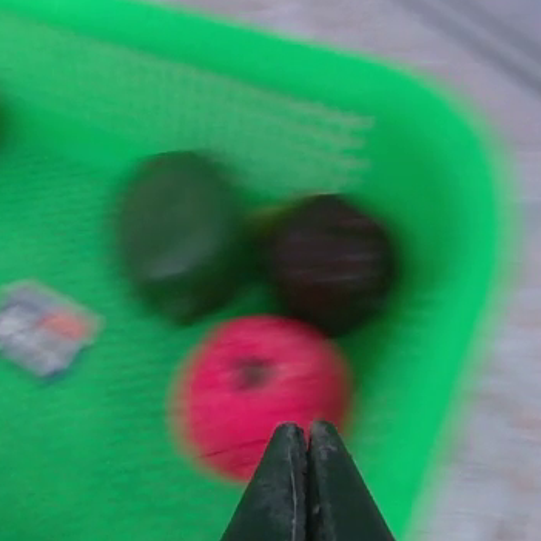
- distance camera the green basket
Use cm. No need to be exact.
= 27
- Jaw opening for the dark green fruit at pixel (184,239) in cm? No need to be exact.
= 5
